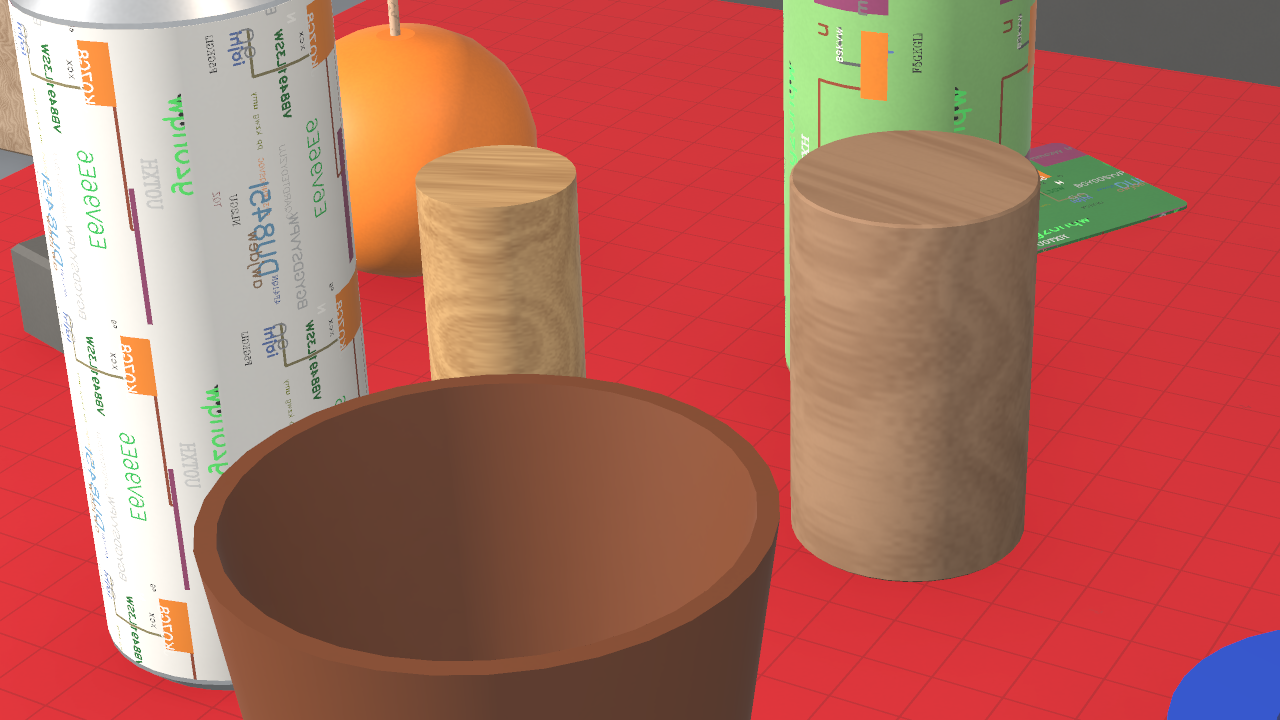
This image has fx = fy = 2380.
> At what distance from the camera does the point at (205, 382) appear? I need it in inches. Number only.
15.9
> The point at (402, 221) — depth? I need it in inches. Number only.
22.3
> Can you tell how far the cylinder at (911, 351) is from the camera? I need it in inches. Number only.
17.3
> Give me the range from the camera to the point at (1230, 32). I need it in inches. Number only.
33.9
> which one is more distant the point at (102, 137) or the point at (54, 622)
point at (54, 622)
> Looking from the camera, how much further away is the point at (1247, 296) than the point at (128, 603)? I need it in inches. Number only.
5.5
